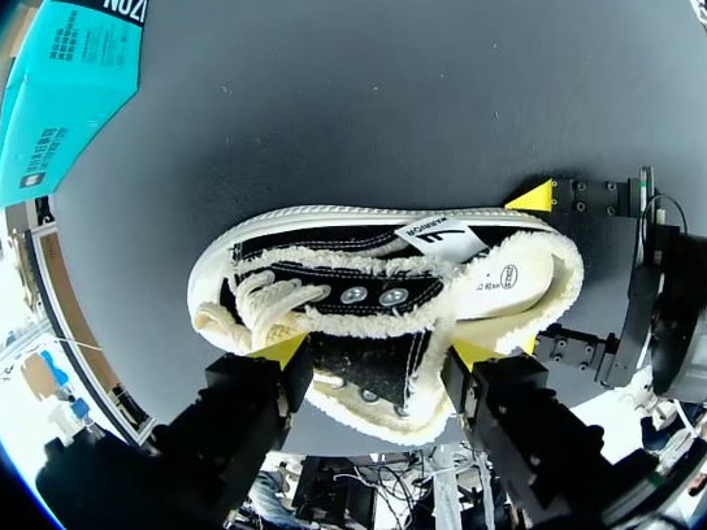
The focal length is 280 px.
Question: For this image, is the point at (378, 361) less than 60 millimeters away from the camera? Yes or no?
Answer: No

Question: How far is the point at (569, 211) from where the picture was taken? Use millimetres. A rough figure will do. Use a full sentence.
Answer: The distance between the camera and the point at (569, 211) comes out to 121 millimeters.

Question: Estimate the camera's range to the point at (361, 74). Use millimetres. A rough figure will do. Use a full sentence.
Answer: Relative to the camera, the point at (361, 74) sits at a depth of 147 millimeters.

Question: If you measured from the camera, would the point at (542, 50) or the point at (160, 299) be closer? Use a full sentence.
Answer: When the point at (542, 50) and the point at (160, 299) are compared by distance to the camera, the closer is the point at (542, 50).

Question: How far does the camera sit from the point at (311, 348)? Use millimetres. A rough figure will do. Use a full sentence.
Answer: The depth of the point at (311, 348) is 115 millimeters.

